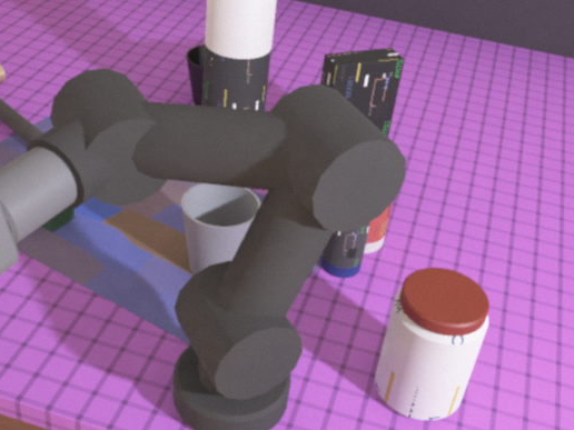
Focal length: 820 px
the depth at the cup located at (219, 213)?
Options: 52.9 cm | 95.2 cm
95.2 cm

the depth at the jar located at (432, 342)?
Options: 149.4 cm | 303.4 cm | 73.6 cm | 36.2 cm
73.6 cm

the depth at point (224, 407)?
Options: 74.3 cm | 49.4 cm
74.3 cm

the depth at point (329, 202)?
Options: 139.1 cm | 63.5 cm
63.5 cm

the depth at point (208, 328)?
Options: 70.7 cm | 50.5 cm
70.7 cm

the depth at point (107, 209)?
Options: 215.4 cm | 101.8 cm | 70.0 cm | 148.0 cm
101.8 cm

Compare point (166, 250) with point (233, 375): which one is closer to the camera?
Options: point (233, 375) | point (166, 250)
point (233, 375)

